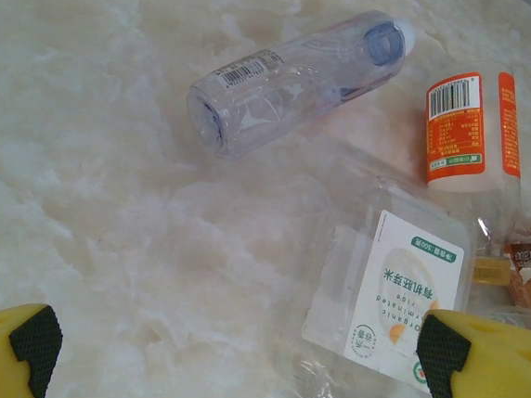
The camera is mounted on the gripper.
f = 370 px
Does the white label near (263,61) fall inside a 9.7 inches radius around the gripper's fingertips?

yep

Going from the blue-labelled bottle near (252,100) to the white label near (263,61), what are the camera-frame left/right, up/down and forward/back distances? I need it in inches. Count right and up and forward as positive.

[0.3, 1.0, 0.3]

